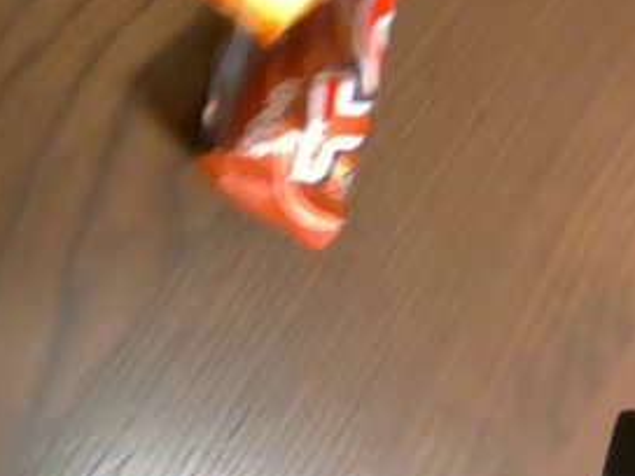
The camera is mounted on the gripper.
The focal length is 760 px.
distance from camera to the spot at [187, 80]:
0.215 m
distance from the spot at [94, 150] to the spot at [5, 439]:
0.083 m
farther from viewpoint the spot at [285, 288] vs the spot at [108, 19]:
the spot at [285, 288]
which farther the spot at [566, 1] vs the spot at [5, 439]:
the spot at [566, 1]
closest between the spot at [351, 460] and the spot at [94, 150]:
the spot at [94, 150]
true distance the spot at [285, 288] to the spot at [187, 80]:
0.071 m
